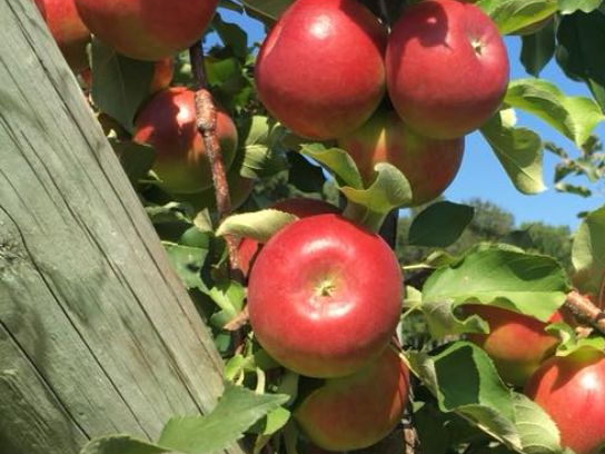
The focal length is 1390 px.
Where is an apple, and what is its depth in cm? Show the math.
Location: (324, 296)
Edge pixels: (314, 376), (336, 215)
Apparent size = √((336 − 314)² + (376 − 215)²) = 162 px
Real size ≈ 8.1 cm
Depth = focal length × real size / apparent size = 1390 × 8.1 / 162 = 69.5 cm
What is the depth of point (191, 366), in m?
0.663
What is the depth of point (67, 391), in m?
0.607
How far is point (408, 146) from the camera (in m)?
0.778
